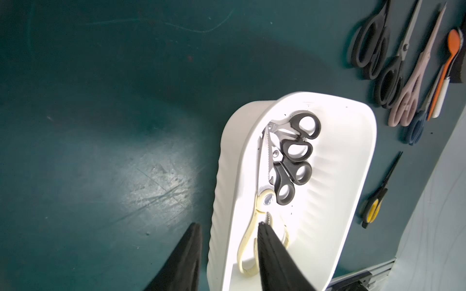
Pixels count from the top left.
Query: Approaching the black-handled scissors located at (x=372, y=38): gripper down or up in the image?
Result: up
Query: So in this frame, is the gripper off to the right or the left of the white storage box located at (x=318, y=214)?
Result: left
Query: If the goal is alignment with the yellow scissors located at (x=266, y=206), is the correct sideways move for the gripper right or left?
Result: right
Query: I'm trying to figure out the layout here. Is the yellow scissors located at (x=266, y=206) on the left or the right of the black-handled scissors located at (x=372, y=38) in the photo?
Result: left
